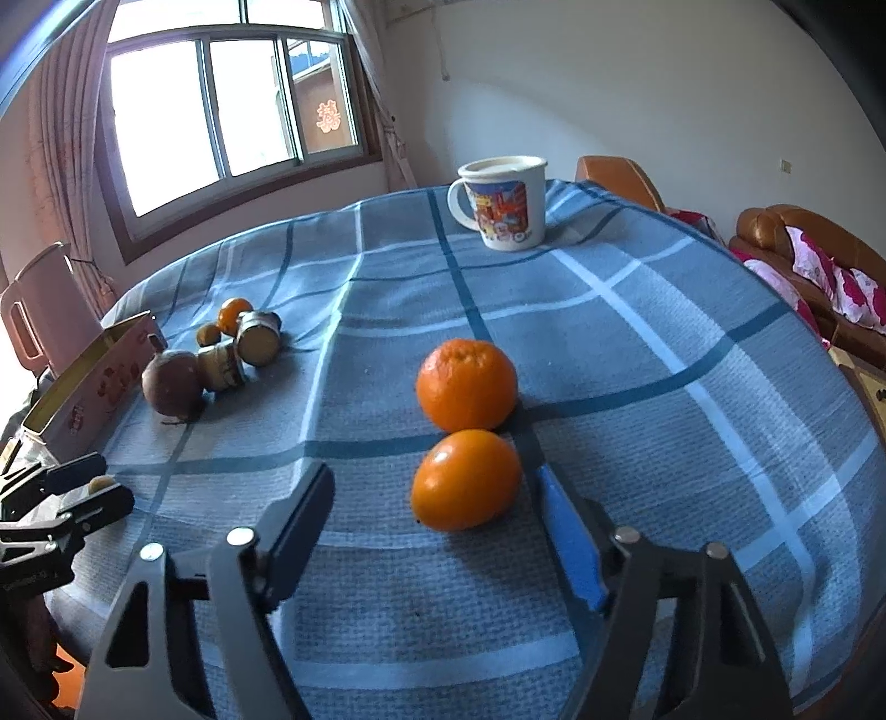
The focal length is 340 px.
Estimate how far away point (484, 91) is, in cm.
172.4
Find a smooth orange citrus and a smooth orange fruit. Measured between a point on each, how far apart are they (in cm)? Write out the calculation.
Smooth orange citrus: pixel (235, 306), depth ≈ 27.3 cm
Smooth orange fruit: pixel (465, 483), depth ≈ 10.5 cm
Gap across the image ≈ 21.9 cm
Depth gap = 27.3 − 10.5 = 16.8 cm
Distance = √(gap across the image² + depth gap²) = √(21.9² + 16.8²) = 27.6 cm
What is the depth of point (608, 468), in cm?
12.7
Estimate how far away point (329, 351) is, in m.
0.21
